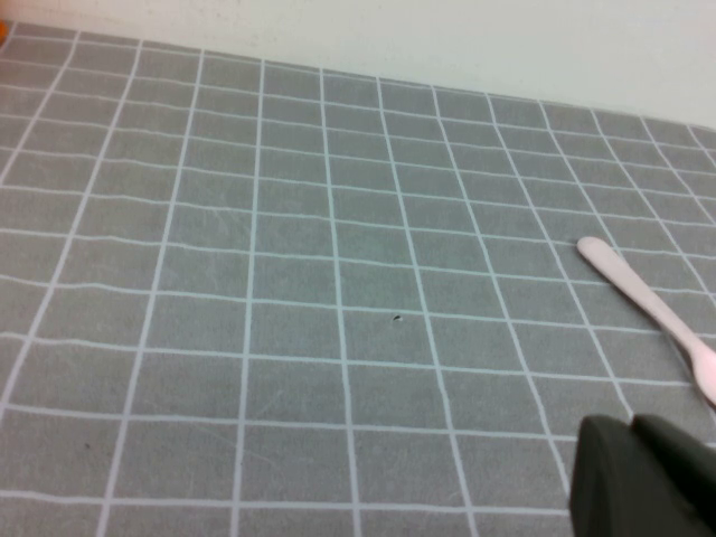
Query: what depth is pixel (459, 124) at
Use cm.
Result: Somewhere near 54 cm.
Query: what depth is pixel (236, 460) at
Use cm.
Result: Somewhere near 29 cm.
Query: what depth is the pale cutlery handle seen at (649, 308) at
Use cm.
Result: Somewhere near 41 cm.
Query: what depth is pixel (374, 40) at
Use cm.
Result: Somewhere near 55 cm.
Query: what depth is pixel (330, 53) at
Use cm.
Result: Somewhere near 55 cm.
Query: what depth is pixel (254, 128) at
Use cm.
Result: Somewhere near 47 cm.
